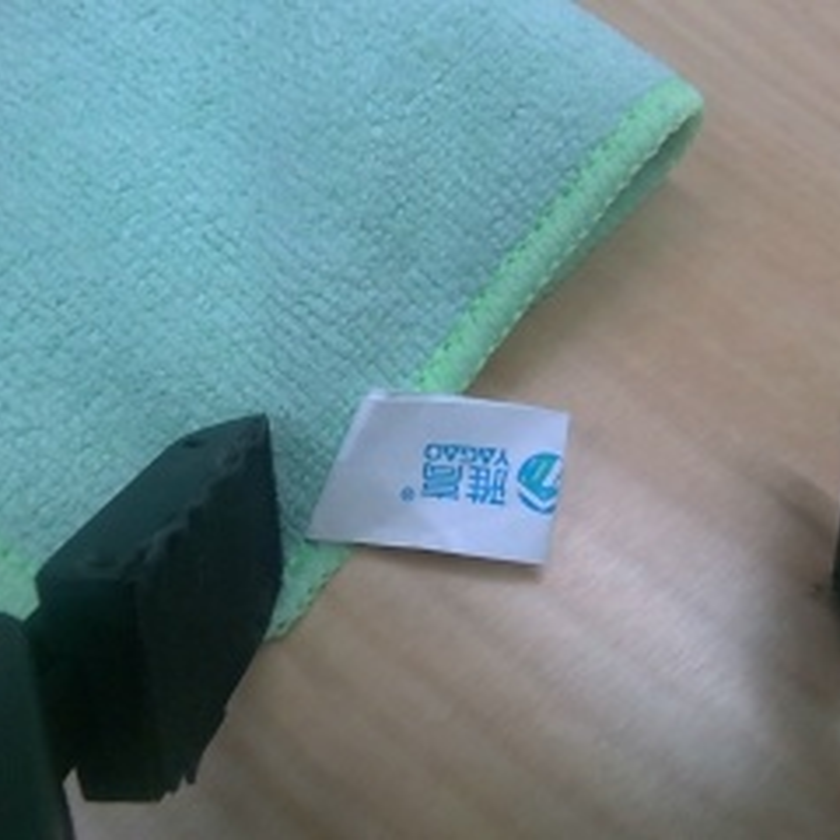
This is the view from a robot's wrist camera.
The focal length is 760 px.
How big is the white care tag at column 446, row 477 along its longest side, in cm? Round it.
3cm

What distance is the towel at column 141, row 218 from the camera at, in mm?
100mm

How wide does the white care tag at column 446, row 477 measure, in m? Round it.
0.02m

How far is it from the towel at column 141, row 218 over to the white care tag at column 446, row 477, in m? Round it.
0.05m

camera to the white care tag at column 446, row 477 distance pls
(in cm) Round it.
10cm

